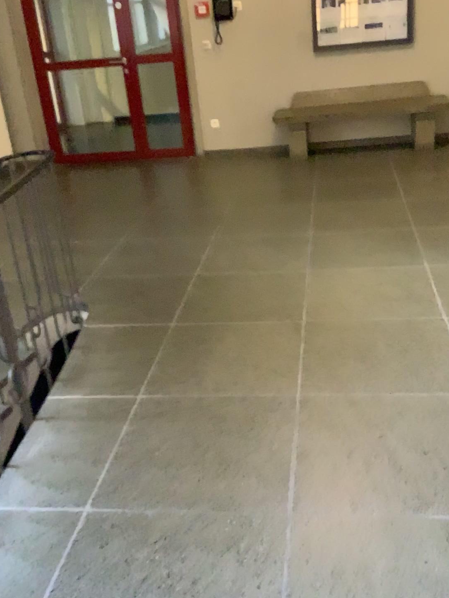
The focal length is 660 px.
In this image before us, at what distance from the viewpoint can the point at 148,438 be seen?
8.61ft

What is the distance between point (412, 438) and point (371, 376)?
1.46 feet

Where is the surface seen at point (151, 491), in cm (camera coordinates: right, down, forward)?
(-25, 66, 235)

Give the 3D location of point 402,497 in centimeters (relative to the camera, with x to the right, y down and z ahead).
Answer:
(58, 64, 219)

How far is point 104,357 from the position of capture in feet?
10.7

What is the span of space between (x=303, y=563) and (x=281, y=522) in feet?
0.58

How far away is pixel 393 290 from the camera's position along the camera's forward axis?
3615mm

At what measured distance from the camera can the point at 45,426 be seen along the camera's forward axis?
277 centimetres

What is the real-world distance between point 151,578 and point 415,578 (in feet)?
2.47

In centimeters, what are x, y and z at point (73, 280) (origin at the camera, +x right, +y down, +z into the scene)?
(-78, -10, 347)

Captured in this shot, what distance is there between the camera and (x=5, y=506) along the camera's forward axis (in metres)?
2.35

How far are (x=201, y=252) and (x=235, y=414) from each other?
1926 millimetres

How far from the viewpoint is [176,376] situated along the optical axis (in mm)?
3035

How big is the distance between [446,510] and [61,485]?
1.31 meters

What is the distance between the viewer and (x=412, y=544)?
201cm

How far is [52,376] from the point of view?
121 inches

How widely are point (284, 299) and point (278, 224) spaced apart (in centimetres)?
126

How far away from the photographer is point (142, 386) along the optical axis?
299 cm
